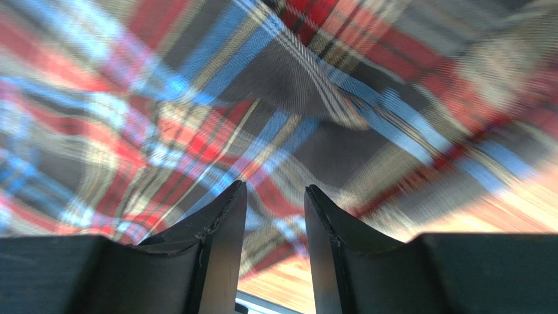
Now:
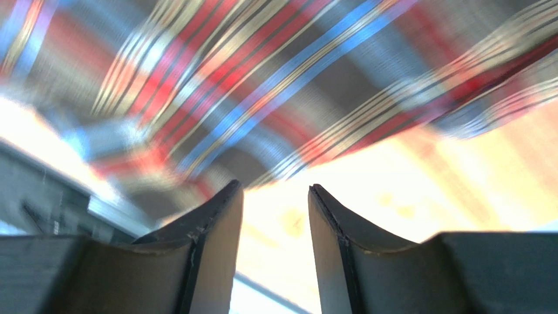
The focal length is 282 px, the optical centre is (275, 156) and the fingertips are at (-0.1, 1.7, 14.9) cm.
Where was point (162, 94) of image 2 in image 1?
[137, 151]
